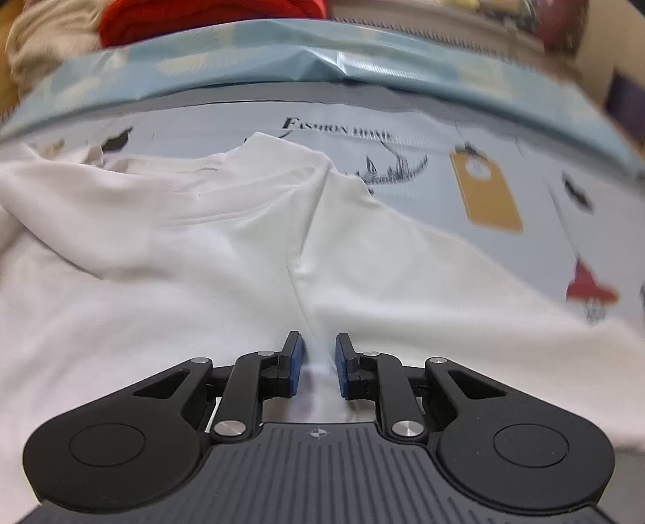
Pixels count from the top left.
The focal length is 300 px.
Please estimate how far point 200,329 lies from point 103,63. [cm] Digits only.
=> 81.3
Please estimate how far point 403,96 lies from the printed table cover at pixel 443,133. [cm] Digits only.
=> 11.1
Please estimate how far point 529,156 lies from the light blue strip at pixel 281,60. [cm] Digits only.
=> 40.1
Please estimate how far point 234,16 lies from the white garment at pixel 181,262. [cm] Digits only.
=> 63.2
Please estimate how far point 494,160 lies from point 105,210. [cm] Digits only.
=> 38.2
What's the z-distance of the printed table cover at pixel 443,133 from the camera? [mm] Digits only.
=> 314
